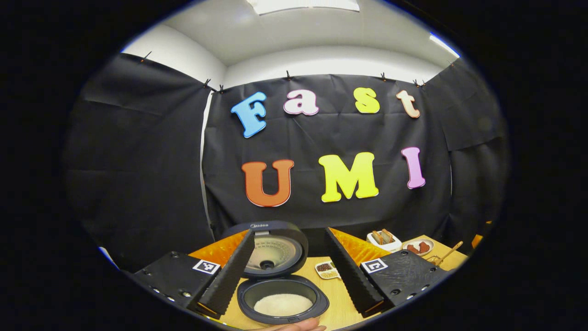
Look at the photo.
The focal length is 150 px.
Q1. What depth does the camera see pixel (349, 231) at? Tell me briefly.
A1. Approximately 738 mm.

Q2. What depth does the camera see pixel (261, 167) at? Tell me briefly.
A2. Approximately 848 mm.

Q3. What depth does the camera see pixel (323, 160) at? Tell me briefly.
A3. Approximately 830 mm.

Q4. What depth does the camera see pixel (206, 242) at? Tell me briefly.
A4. Approximately 713 mm.

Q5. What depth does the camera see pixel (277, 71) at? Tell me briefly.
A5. Approximately 1445 mm.

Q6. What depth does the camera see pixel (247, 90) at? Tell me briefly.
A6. Approximately 927 mm.

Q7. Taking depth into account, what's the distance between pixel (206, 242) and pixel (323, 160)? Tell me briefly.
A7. approx 962 mm

